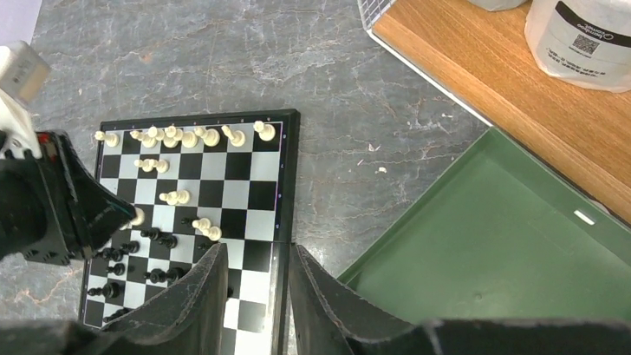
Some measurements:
For the green tray at (490,252) to get to the cream-white pawn at (237,138), it must be dragged across the image to the left.
Compared with the small black-and-white chequered chessboard at (237,180), the jaws are further to the right in the image.
For the green tray at (490,252) to get to the white pawn at (265,129), it must be dragged across the image to the left.
